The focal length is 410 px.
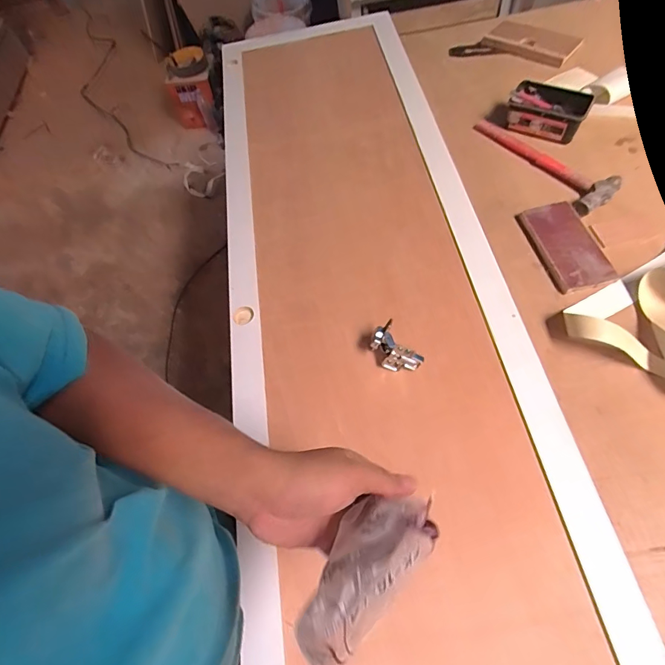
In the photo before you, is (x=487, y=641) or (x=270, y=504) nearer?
(x=270, y=504)

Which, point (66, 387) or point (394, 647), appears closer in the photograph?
point (66, 387)

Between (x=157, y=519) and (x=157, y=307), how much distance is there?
5.259ft

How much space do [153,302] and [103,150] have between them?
1.111m

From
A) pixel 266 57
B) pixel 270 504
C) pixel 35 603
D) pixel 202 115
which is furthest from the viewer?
pixel 202 115

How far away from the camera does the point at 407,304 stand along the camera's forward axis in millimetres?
648

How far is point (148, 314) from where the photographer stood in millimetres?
1756

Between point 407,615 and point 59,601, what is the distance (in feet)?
1.334

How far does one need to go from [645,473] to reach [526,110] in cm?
66.8

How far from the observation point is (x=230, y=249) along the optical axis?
0.716 metres

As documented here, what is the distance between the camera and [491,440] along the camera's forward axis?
543 mm

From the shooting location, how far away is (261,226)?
80.8 cm

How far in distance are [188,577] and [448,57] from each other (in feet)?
3.694

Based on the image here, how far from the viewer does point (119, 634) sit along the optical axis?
0.221 metres

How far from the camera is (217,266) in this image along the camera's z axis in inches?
68.91

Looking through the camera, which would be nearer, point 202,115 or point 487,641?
point 487,641

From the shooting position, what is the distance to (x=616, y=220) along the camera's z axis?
0.719m

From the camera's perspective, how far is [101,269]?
1.856 meters

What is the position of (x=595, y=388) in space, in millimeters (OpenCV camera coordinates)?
(368, 78, 576)

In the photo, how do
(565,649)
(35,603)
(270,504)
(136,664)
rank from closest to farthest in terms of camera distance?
(35,603), (136,664), (270,504), (565,649)

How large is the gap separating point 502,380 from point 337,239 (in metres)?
0.373

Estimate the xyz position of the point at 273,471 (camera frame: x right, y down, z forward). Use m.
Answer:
(-0.042, 0.099, 0.293)

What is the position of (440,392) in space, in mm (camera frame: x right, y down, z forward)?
(151, 84, 579)
